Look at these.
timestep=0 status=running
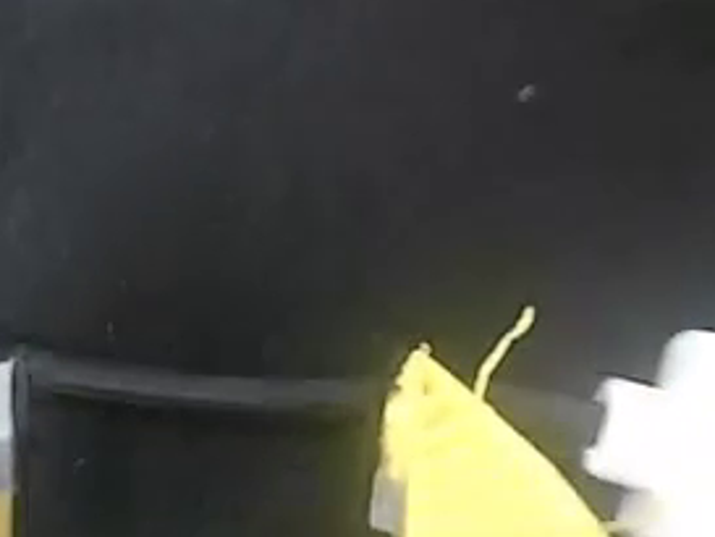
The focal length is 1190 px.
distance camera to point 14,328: 0.14 meters
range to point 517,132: 0.15 meters
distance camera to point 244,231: 0.14 meters
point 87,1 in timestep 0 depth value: 0.14 meters
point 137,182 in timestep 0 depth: 0.14 meters
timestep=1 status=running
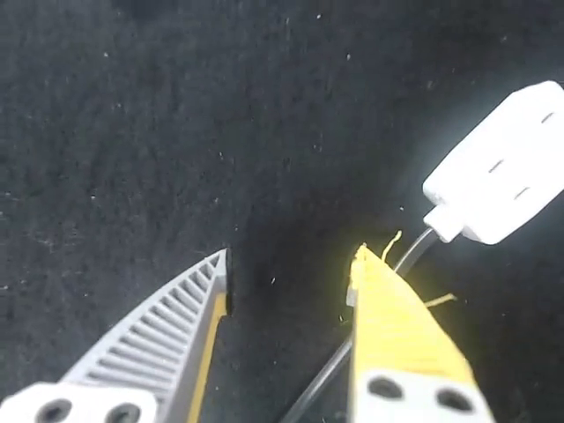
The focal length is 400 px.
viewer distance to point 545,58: 0.15 meters
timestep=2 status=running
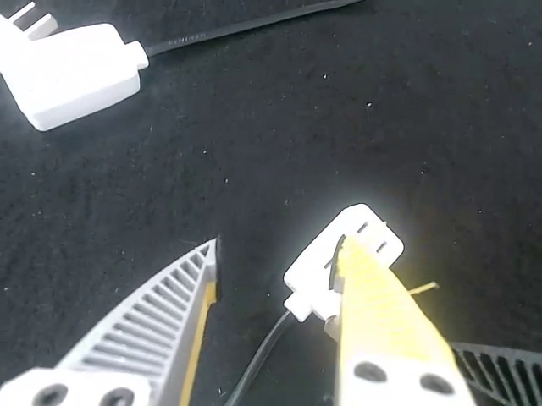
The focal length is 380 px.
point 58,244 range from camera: 0.17 meters
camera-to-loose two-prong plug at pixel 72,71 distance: 0.17 meters
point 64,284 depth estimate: 0.16 meters
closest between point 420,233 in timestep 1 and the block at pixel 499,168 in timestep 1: the block at pixel 499,168 in timestep 1
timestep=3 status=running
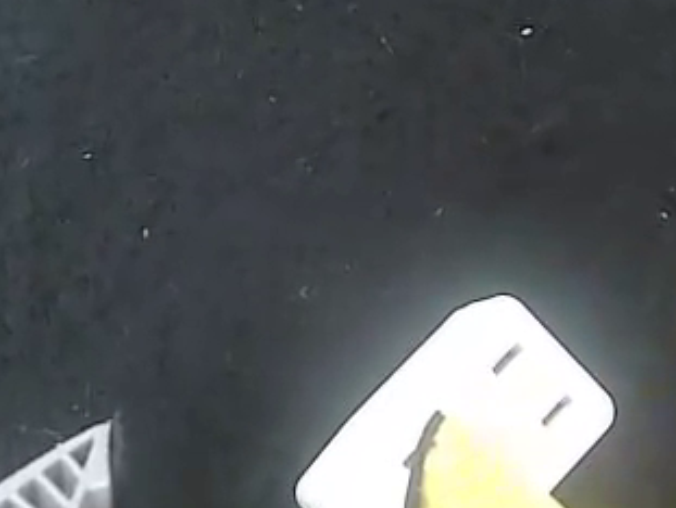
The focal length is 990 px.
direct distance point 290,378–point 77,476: 0.07 meters
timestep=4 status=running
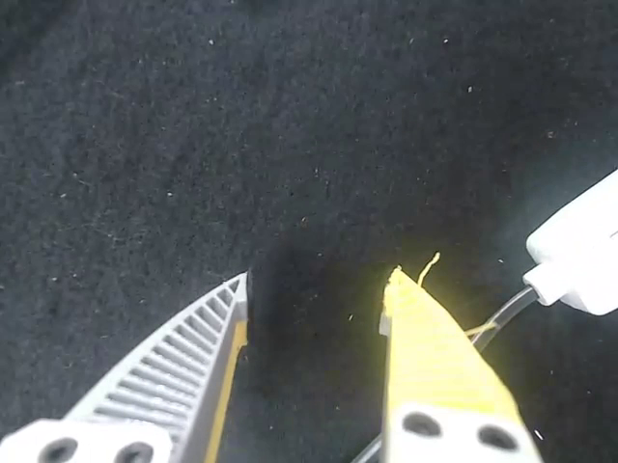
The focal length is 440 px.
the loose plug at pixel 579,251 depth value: 0.13 meters
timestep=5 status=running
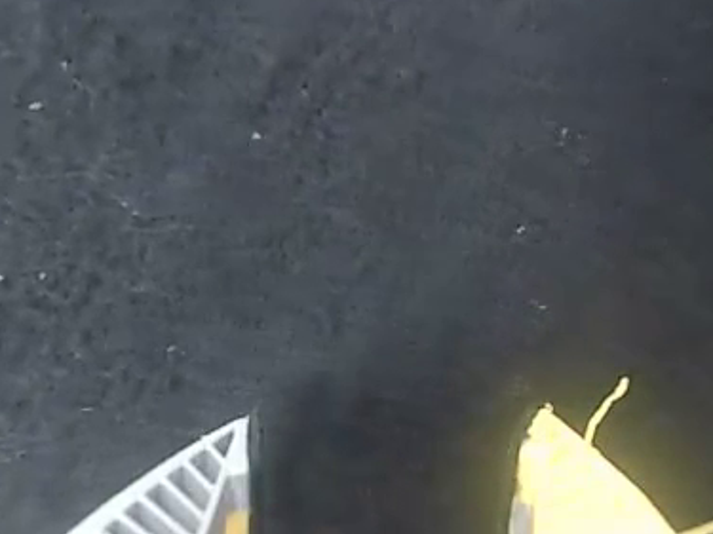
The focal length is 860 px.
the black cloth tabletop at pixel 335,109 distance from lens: 0.13 meters
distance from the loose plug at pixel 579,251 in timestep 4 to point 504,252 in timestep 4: 0.02 meters
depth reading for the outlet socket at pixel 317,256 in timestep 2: 0.17 meters
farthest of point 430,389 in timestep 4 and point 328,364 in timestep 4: point 328,364 in timestep 4
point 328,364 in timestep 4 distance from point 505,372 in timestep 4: 0.06 meters
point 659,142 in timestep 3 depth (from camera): 0.21 meters
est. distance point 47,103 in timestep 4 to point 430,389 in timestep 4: 0.14 meters
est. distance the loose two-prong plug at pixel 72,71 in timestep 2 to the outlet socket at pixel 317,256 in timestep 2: 0.13 meters
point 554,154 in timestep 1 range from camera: 0.12 meters
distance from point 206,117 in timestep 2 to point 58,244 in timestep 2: 0.09 meters
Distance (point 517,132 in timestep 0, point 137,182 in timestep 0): 0.05 meters
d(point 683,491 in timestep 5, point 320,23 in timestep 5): 0.09 meters
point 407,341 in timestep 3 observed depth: 0.19 meters
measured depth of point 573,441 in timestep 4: 0.15 meters
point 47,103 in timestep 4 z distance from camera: 0.14 meters
